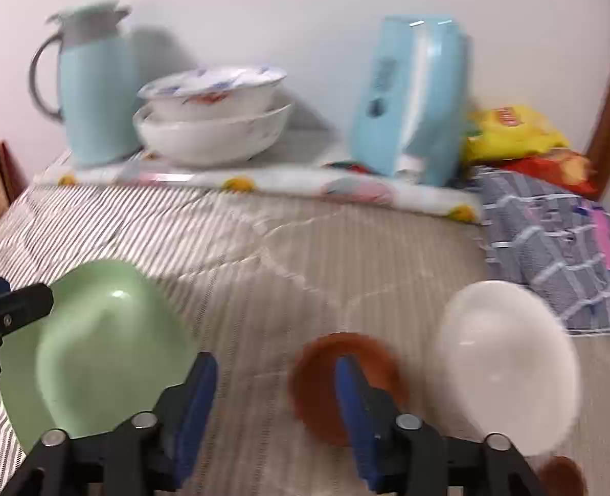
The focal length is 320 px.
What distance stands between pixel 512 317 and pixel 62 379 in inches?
13.11

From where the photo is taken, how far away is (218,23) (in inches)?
14.31

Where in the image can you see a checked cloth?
(562,250)

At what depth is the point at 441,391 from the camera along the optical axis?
0.489ft

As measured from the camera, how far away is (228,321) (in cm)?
22.5

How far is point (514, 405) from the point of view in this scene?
7.34 inches

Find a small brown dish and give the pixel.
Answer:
[322,383]

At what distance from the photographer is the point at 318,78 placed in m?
0.423

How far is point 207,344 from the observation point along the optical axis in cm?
20.9

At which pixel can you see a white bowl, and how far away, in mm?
[511,367], 204 mm

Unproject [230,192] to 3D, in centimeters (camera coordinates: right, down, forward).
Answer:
(-8.0, -6.2, 33.6)

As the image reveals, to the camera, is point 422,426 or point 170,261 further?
point 170,261

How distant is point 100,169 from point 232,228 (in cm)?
21.1

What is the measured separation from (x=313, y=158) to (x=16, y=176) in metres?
0.734

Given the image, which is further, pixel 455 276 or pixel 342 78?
pixel 342 78

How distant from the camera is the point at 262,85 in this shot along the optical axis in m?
0.300

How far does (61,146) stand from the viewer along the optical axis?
48.7 centimetres

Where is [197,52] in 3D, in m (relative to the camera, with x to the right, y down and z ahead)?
(-0.153, -0.303, 0.393)

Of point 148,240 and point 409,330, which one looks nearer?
point 409,330

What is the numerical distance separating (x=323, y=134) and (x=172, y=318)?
37.3cm
